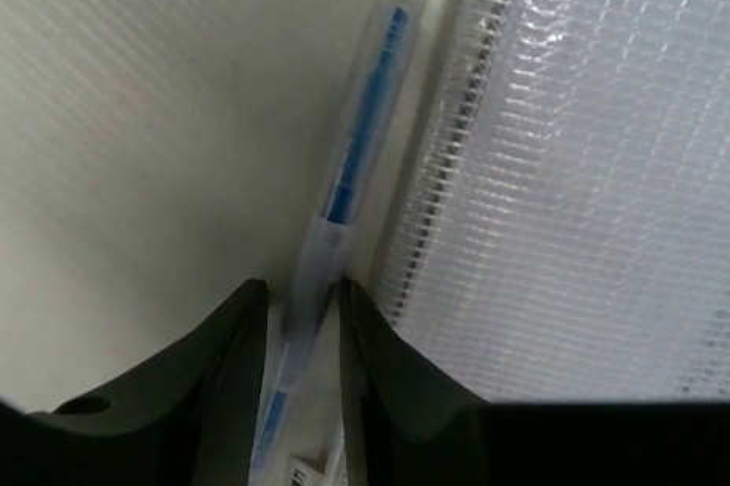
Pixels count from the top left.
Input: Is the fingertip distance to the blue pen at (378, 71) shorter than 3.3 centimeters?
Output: No.
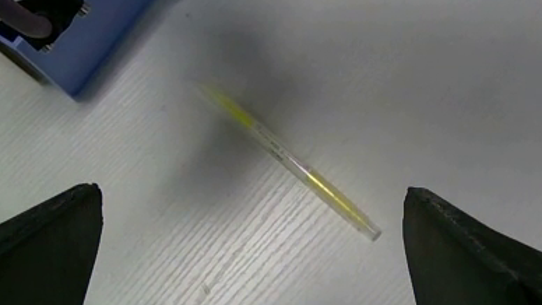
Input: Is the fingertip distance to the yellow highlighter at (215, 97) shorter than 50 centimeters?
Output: Yes.
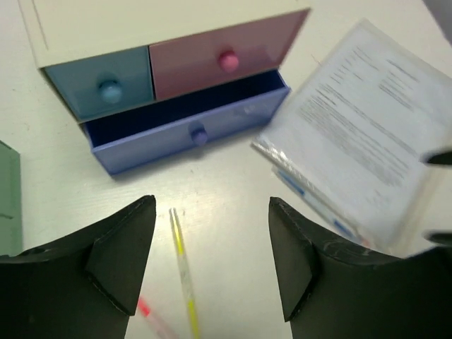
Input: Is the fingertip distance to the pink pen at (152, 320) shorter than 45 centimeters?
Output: Yes.
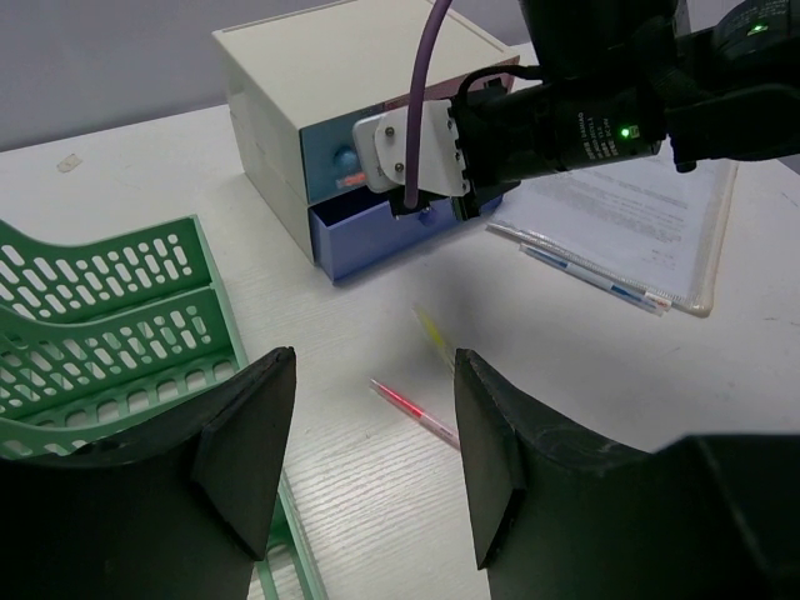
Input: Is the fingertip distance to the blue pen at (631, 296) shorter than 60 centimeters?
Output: Yes.
